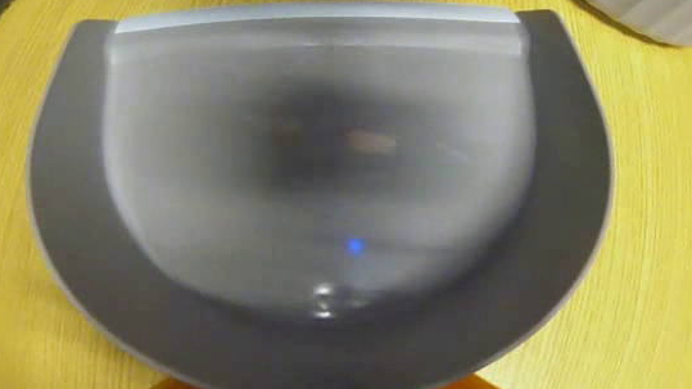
- Looking at this photo, what's the depth of the surface at 606,76? No need to be exact.
- 0.17 metres
- Give the 3D distance separating the surface at 482,157 and the surface at 256,254. No need to be exact.
- 0.10 metres
- Is it more than 0.063 metres from the camera to the grey dustpan near 313,171? Yes or no?
- yes
- what is distance of the surface at 234,22 to the camera
No need to be exact.
- 0.15 metres
- From the surface at 238,244, how far is the grey dustpan near 313,171? No need to be exact.
- 0.04 metres
- From the camera, how far is the surface at 308,186? No need to be exact.
- 0.15 metres
- depth of the surface at 390,72
No need to be exact.
- 0.16 metres
- What's the distance from my viewpoint to the surface at 256,254? No need to be exact.
- 0.15 metres
